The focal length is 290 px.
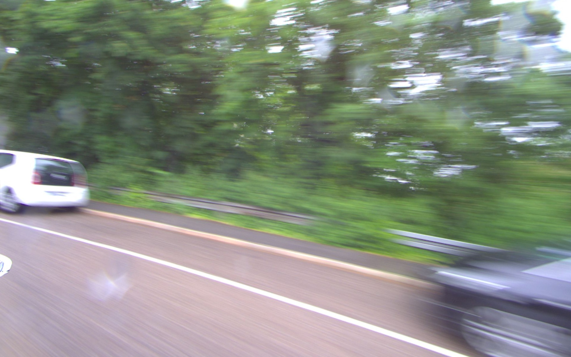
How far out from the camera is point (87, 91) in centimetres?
1164

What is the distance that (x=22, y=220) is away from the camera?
653cm

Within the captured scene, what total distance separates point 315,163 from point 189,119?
534 centimetres

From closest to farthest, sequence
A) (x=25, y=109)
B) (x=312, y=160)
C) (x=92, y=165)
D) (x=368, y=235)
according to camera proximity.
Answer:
(x=368, y=235), (x=312, y=160), (x=25, y=109), (x=92, y=165)

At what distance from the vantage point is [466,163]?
7916mm

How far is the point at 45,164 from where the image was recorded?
724 cm

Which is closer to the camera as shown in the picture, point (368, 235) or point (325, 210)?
point (368, 235)

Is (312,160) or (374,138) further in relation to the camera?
(312,160)

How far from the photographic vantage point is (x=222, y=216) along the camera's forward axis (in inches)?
346

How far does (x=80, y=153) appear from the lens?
1447 cm

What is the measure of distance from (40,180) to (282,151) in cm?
794

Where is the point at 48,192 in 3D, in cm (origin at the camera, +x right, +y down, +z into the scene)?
(-576, 13, 708)

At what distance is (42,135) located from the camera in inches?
559

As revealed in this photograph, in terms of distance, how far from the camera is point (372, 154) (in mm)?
8194

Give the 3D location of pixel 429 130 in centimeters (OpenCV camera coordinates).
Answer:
(328, -125, 676)

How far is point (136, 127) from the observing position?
11.5 m

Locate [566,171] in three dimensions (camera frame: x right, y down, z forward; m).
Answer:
(6.32, -0.33, 6.63)

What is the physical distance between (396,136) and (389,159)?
4.42 feet

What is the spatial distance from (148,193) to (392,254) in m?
8.02

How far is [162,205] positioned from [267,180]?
3.58 metres

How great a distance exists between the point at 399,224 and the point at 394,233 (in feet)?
0.79

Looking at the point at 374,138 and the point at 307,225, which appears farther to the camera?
the point at 374,138

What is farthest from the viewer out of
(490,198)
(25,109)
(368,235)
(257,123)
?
(25,109)
